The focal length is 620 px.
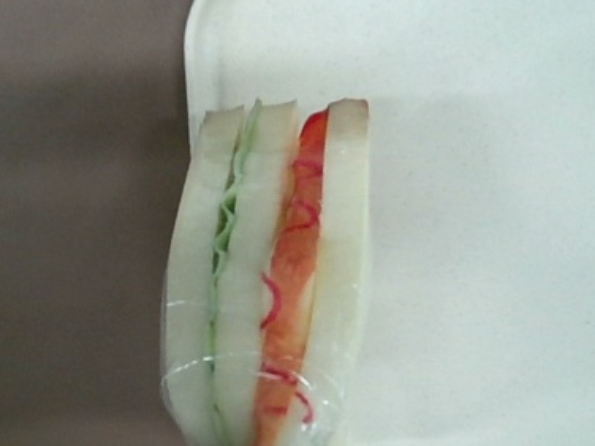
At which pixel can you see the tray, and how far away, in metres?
(551, 239), 0.246 metres

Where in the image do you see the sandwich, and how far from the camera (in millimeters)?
[266,299], 133 millimeters

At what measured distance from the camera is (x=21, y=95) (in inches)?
9.09

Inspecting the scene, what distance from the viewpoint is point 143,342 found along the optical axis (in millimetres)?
263

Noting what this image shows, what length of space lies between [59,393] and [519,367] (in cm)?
20.5

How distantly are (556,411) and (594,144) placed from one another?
0.398 ft

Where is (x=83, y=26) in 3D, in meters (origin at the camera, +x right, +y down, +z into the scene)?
(-0.076, -0.070, 0.223)

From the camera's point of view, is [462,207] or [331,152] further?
[462,207]

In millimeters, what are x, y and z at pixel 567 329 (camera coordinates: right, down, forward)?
(115, 46, 259)

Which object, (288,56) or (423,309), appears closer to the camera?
(288,56)

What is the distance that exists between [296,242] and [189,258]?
2.5cm

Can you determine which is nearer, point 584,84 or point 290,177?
point 290,177

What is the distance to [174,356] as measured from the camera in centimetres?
13.4

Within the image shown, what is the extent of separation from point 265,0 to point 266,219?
4.22 inches

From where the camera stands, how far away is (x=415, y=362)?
26.3cm

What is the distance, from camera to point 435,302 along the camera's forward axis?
0.254 m

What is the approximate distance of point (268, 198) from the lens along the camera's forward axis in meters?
0.148

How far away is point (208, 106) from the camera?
22.8 centimetres

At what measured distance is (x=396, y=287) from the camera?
0.252 m
